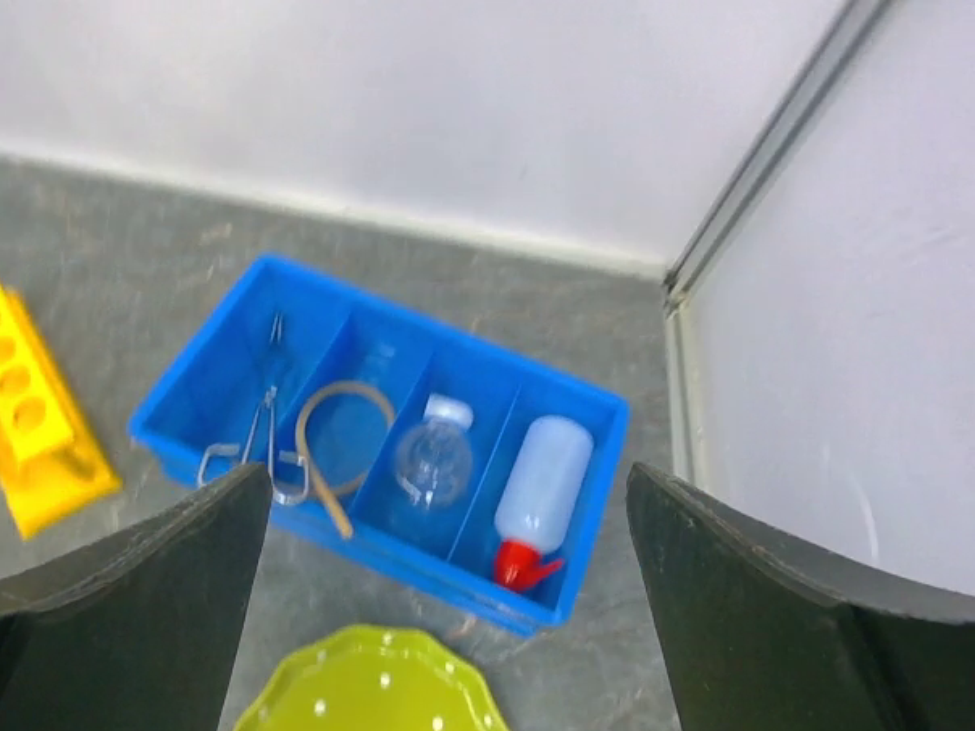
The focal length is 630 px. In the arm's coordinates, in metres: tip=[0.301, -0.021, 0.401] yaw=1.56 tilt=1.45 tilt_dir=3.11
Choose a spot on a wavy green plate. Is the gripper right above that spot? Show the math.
Wavy green plate: at (373, 701)
Where the gripper would land: (389, 697)
Offset right in the picture ≈ -0.011 m
Offset up in the picture ≈ -0.003 m
Picture right, in the arm's axes = (cos(yaw), sin(yaw)) = (cos(1.56), sin(1.56)) = (0.011, 1.000)
Picture up, in the arm's axes = (-sin(yaw), cos(yaw)) = (-1.000, 0.011)
Move = offset right × picture right + offset up × picture up = -0.011 × (0.011, 1.000) + (-0.003) × (-1.000, 0.011) = (0.003, -0.011) m
Target = tip + move = (0.301, -0.021) + (0.003, -0.011) = (0.304, -0.032) m
Distance to move = √(0.003² + (-0.011)²) = 0.011 m
Lined up (within 0.02 m)? 0.011 < 0.02, so yes
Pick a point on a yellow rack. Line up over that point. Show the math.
Yellow rack: at (23, 420)
Where the gripper would land: (389, 697)
Offset right in the picture ≈ -0.273 m
Offset up in the picture ≈ 0.165 m
Picture right, in the arm's axes = (cos(yaw), sin(yaw)) = (cos(1.56), sin(1.56)) = (0.011, 1.000)
Picture up, in the arm's axes = (-sin(yaw), cos(yaw)) = (-1.000, 0.011)
Move = offset right × picture right + offset up × picture up = -0.273 × (0.011, 1.000) + 0.165 × (-1.000, 0.011) = (-0.168, -0.271) m
Target = tip + move = (0.301, -0.021) + (-0.168, -0.271) = (0.133, -0.292) m
Distance to move = √((-0.168)² + (-0.271)²) = 0.319 m
Lined up to begin with (within 0.02 m)? 0.319 ≥ 0.02, so no
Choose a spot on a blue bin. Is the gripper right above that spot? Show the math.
Blue bin: at (341, 331)
Where the gripper would land: (389, 697)
Offset right in the picture ≈ -0.058 m
Offset up in the picture ≈ 0.284 m
Picture right, in the arm's axes = (cos(yaw), sin(yaw)) = (cos(1.56), sin(1.56)) = (0.011, 1.000)
Picture up, in the arm's axes = (-sin(yaw), cos(yaw)) = (-1.000, 0.011)
Move = offset right × picture right + offset up × picture up = -0.058 × (0.011, 1.000) + 0.284 × (-1.000, 0.011) = (-0.285, -0.055) m
Target = tip + move = (0.301, -0.021) + (-0.285, -0.055) = (0.016, -0.076) m
Distance to move = √((-0.285)² + (-0.055)²) = 0.290 m
Lined up (within 0.02 m)? 0.290 ≥ 0.02, so no
